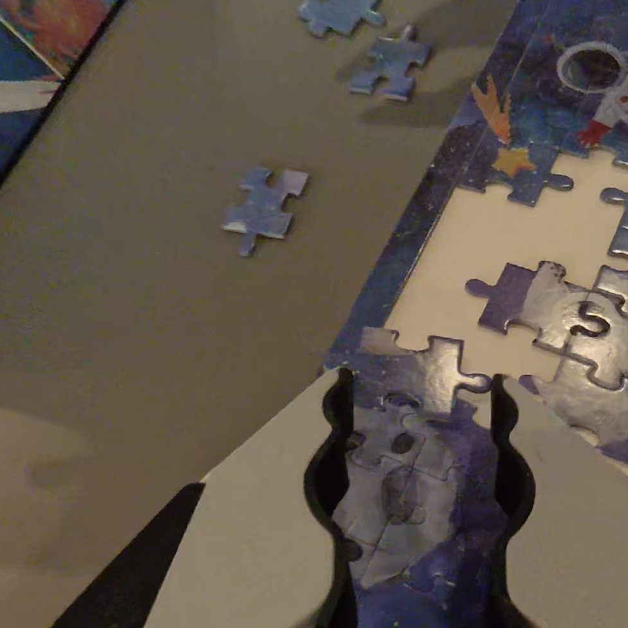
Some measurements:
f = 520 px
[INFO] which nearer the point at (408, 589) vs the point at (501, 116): the point at (408, 589)
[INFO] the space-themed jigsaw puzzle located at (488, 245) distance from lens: 7 inches
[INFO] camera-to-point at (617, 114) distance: 8 inches
